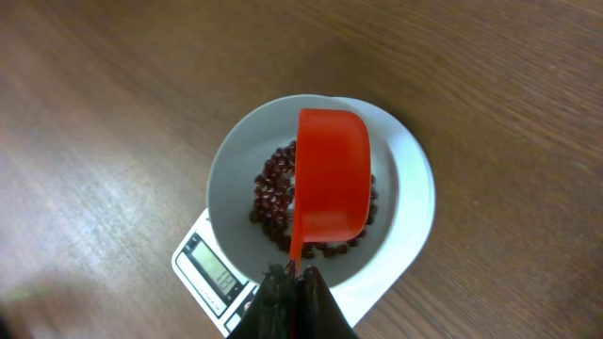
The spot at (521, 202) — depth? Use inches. 8.6 inches
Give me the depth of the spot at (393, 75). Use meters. 0.266 meters
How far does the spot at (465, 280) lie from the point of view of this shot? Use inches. 8.6 inches
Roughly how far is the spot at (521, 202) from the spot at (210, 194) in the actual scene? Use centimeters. 21.9 centimeters
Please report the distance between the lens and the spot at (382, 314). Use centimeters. 23.2 centimeters
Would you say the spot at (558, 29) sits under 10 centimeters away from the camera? nope
